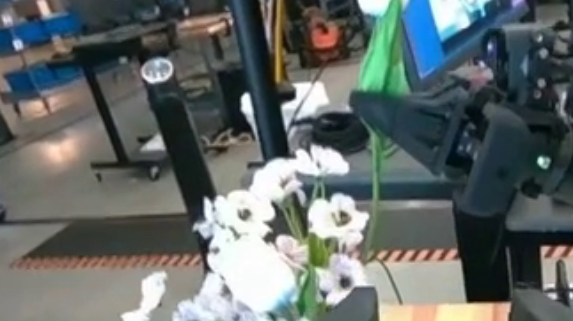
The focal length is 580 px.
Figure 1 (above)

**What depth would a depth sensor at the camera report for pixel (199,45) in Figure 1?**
16 feet.

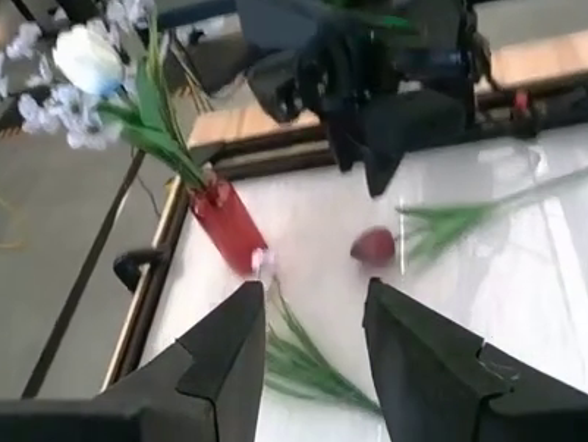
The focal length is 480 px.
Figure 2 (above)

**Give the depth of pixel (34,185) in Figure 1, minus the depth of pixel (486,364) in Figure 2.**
15 feet.

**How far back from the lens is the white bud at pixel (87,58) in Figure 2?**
1 foot.

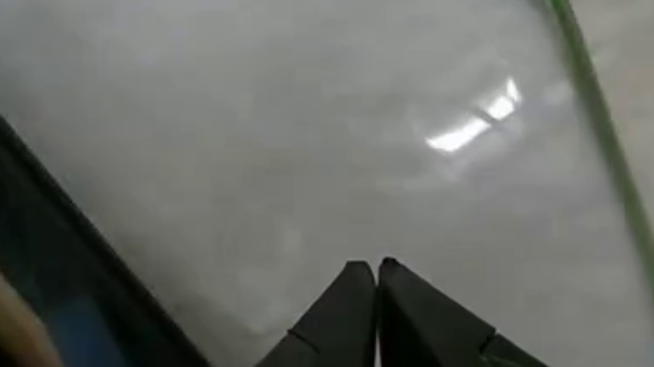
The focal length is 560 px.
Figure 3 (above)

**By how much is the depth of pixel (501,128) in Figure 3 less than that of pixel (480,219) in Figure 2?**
1 foot.

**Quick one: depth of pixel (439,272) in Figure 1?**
7 feet.

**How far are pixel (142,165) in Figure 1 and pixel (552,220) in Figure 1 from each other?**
12 feet.

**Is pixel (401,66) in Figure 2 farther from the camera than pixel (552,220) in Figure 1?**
No.

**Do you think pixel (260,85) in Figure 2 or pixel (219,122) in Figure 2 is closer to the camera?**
Pixel (260,85) in Figure 2.

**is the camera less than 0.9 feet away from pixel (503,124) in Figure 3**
Yes.

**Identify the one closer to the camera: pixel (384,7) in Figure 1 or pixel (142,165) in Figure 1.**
Pixel (384,7) in Figure 1.

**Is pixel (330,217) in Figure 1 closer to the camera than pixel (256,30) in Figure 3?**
No.

